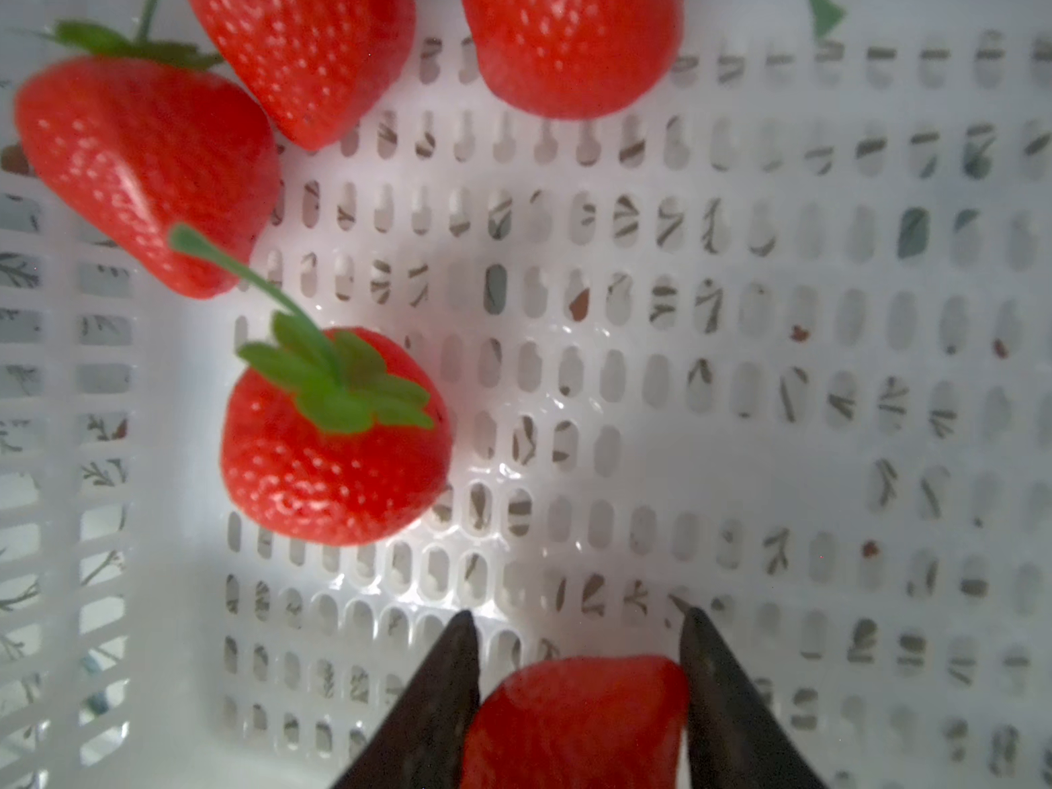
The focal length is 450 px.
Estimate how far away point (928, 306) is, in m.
0.088
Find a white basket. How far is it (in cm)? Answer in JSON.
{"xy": [887, 432], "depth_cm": 9.1}
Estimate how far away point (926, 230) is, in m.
0.086
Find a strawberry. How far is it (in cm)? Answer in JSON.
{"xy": [583, 723], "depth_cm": 7.2}
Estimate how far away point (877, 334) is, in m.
0.090
